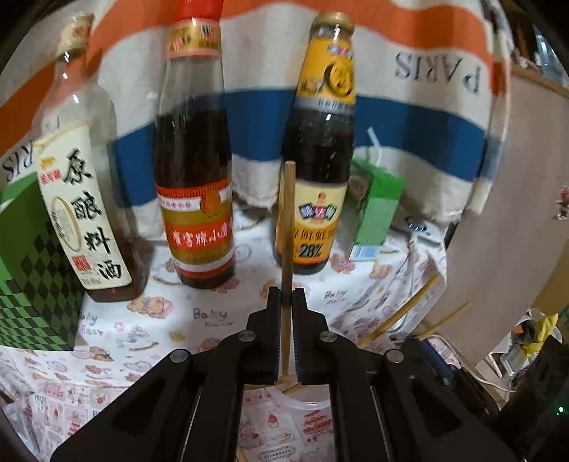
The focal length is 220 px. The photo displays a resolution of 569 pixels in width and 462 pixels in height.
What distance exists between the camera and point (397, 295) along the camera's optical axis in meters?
0.309

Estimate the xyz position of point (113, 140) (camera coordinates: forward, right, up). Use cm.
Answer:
(11.9, -13.2, 7.5)

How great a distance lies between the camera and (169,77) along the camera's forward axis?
0.101 meters

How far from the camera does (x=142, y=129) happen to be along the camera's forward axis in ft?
0.405

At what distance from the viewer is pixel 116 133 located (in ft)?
0.384

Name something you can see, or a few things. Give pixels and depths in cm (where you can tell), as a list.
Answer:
- striped hanging cloth [408,117]: 20.4 cm
- printed cloth [170,312]: 16.6 cm
- wooden chopstick [287,220]
- green checkered box [28,270]

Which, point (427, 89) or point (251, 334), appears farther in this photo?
point (427, 89)

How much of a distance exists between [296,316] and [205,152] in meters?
0.118

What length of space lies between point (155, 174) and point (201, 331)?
14.3 cm

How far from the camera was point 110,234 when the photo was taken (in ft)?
0.419

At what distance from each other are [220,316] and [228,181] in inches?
4.54

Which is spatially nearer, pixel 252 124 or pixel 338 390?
pixel 338 390

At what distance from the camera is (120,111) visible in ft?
0.354

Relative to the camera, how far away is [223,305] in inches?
7.18

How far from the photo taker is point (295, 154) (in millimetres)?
163

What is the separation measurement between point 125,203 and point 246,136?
0.123m

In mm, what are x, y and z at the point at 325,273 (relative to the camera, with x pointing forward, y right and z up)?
(228, 45, -39)

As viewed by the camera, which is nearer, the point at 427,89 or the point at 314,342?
the point at 314,342
